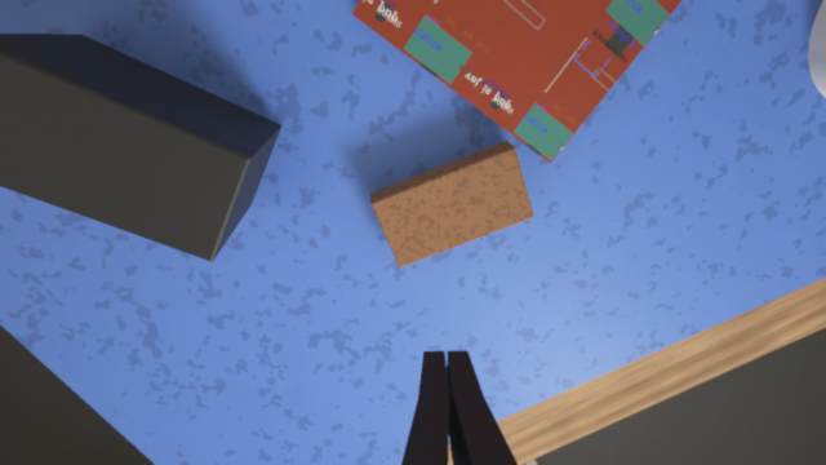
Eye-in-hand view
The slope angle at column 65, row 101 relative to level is 0 deg.
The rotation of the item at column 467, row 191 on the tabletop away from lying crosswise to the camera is 20 deg.
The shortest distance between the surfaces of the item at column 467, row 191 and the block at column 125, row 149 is 5.8 centimeters.
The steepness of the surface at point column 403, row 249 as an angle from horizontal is 0 deg.
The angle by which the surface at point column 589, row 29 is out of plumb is 90 deg.
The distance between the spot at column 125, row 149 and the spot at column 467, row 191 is 15.8 centimeters.
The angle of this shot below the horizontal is 66 deg.
